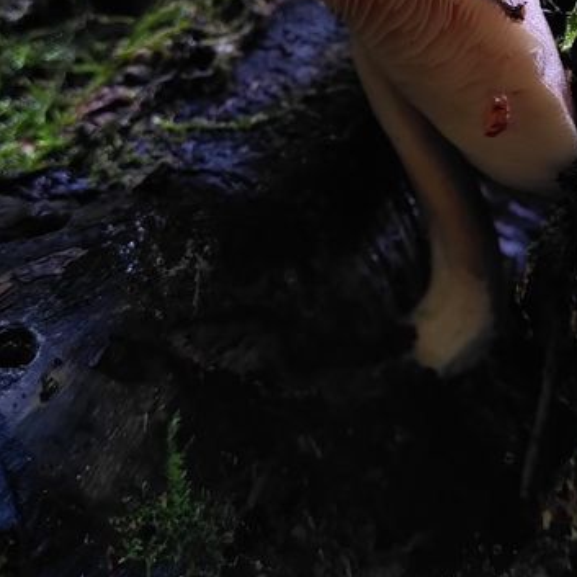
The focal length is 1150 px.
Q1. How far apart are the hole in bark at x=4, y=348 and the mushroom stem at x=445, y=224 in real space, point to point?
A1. 65mm.

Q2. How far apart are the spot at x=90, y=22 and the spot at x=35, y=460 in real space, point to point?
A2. 88mm.

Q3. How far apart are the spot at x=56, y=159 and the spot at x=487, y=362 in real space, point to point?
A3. 70mm.

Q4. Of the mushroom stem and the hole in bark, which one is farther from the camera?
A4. The mushroom stem.

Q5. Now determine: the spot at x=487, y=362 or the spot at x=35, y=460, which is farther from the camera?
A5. The spot at x=487, y=362.

